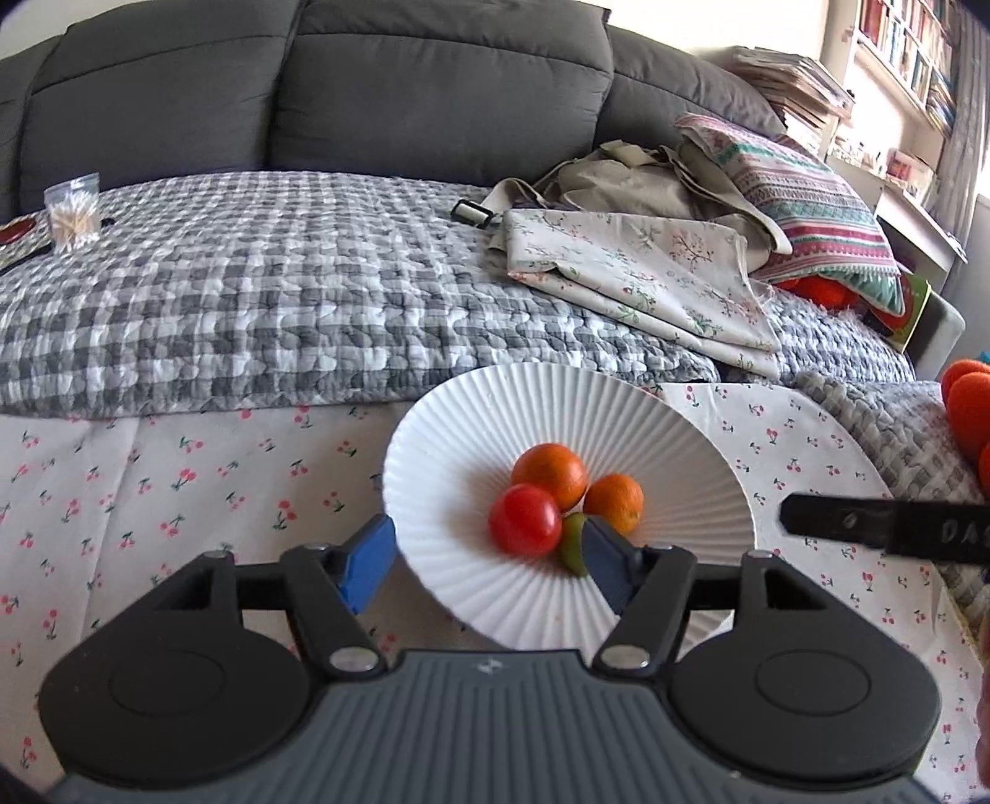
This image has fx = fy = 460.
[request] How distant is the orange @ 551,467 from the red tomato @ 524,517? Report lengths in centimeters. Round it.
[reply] 4 centimeters.
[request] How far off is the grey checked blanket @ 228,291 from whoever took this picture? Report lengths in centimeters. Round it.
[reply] 30 centimeters.
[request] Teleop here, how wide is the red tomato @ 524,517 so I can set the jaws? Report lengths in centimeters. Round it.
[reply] 4 centimeters.
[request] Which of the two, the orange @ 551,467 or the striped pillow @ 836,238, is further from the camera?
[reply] The striped pillow.
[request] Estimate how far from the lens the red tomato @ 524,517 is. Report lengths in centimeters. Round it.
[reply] 23 centimeters.
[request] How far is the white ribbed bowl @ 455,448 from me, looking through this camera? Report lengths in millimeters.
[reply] 272 millimeters.
